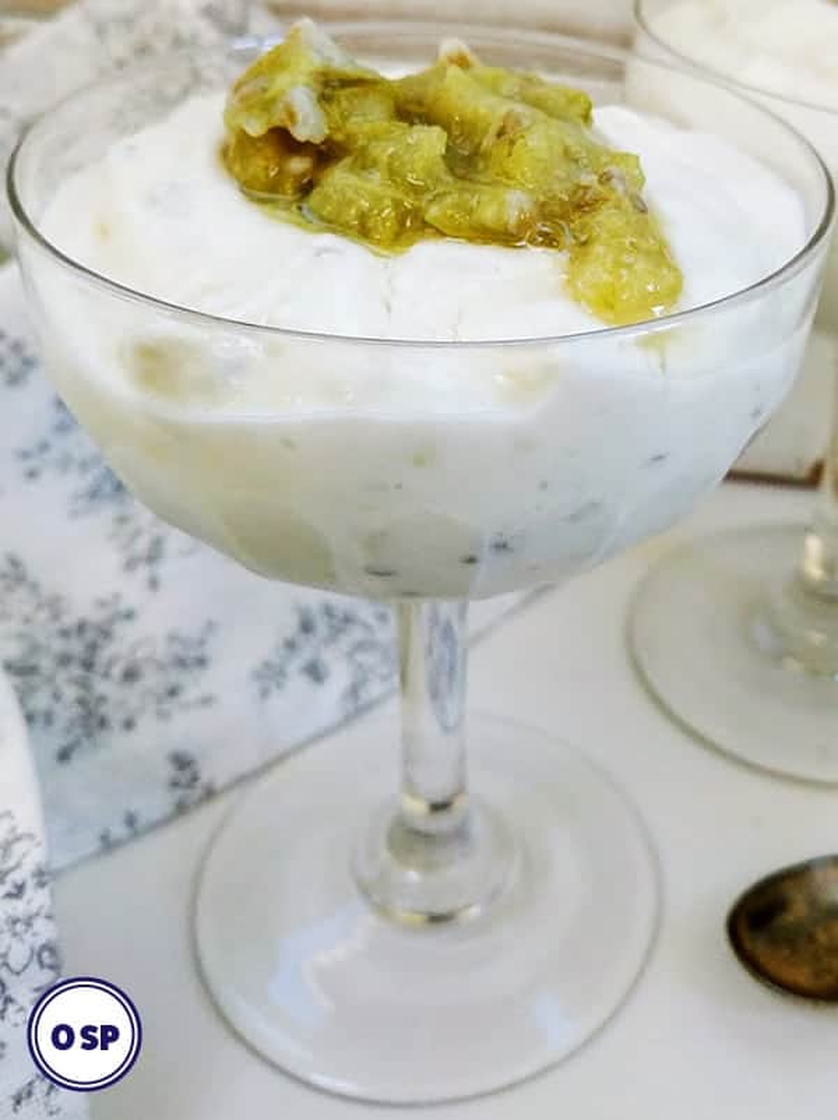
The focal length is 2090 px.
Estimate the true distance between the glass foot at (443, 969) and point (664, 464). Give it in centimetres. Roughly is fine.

9

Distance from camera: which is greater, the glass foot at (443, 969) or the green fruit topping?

glass foot

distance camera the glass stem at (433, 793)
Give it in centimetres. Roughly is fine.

29

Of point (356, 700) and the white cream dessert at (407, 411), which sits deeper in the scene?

point (356, 700)

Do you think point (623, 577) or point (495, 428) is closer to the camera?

point (495, 428)

